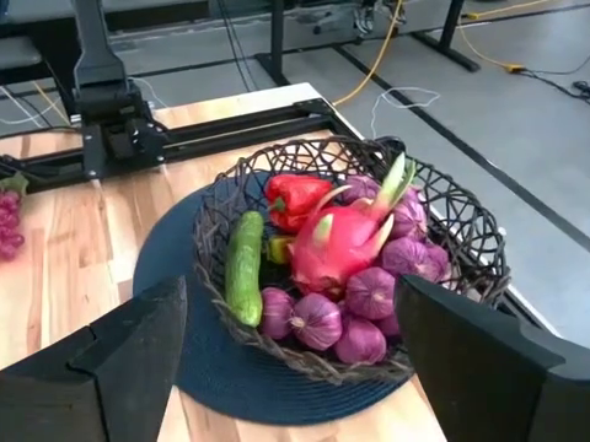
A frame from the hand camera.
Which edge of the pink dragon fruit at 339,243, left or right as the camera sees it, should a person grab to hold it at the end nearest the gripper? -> Left
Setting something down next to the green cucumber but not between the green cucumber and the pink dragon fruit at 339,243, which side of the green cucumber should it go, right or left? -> Left
